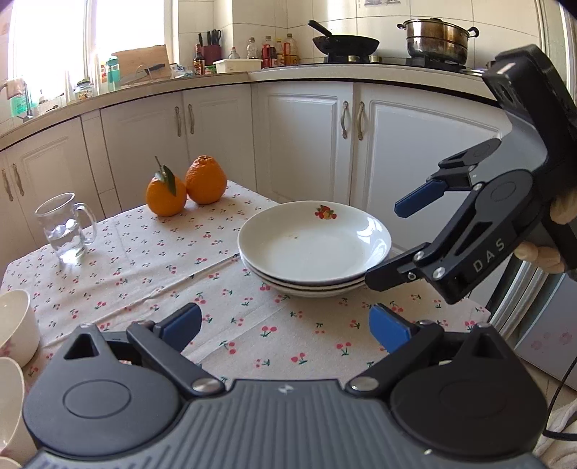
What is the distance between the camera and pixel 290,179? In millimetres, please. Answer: About 1283 mm from the camera.
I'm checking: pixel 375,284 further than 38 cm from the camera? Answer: no
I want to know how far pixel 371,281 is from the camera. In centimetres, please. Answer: Roughly 17.9 cm.
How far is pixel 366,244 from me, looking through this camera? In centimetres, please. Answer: Close to 33.3 cm.
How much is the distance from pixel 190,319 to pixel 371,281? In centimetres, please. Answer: My estimate is 12.2 cm.
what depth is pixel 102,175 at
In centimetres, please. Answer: 91.7 cm from the camera.
